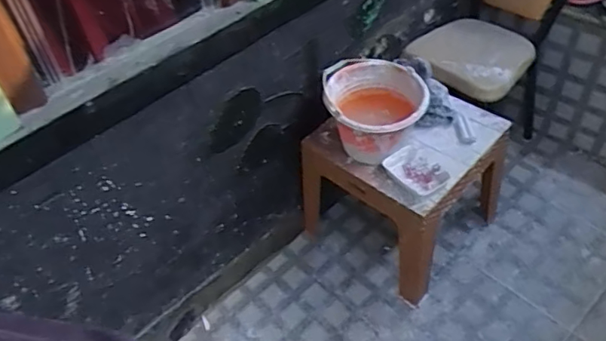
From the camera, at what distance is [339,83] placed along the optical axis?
1.462 meters

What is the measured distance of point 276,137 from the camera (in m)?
1.542

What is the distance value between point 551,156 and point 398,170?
36.57 inches

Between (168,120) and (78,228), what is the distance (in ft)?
1.008

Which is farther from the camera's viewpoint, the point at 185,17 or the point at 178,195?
the point at 178,195

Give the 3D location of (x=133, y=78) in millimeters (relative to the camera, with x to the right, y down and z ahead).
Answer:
(-336, -181, 1058)

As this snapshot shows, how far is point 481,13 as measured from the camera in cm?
187.7

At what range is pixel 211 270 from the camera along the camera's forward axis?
1.602 m

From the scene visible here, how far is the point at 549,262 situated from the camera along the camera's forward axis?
175.0 centimetres

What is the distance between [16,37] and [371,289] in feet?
4.013

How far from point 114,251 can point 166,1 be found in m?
0.600

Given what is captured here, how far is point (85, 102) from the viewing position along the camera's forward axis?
3.297 ft

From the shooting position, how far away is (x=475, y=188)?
1.874 metres

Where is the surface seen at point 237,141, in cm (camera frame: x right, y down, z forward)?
(-17.2, -7.7, 141.5)

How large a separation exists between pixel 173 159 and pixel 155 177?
60mm

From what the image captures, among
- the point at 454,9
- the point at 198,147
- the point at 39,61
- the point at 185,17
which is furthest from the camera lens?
the point at 454,9

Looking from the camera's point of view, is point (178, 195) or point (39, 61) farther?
point (178, 195)

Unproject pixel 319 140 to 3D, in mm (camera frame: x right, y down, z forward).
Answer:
(51, -89, 1595)

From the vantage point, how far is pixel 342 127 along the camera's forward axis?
4.561 feet

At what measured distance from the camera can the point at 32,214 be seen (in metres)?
1.068

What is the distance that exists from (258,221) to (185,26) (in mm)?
711

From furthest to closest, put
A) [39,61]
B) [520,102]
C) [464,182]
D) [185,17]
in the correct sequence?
[520,102] > [464,182] > [185,17] > [39,61]
